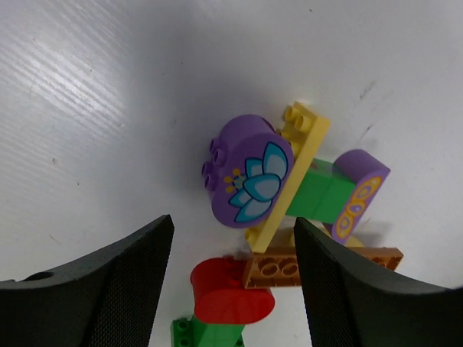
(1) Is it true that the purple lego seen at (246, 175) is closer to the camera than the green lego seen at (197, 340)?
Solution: yes
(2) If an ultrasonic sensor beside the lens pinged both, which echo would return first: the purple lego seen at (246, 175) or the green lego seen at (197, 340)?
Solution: the purple lego
